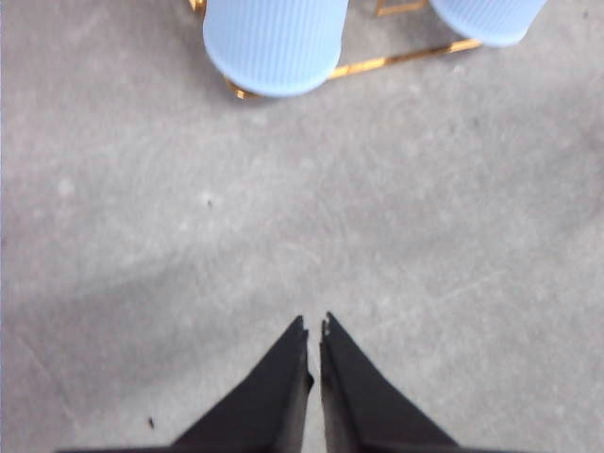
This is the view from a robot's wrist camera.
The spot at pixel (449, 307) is 0.000 metres above the floor.
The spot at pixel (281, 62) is 0.061 metres above the floor.
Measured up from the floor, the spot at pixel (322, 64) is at 0.054 metres.
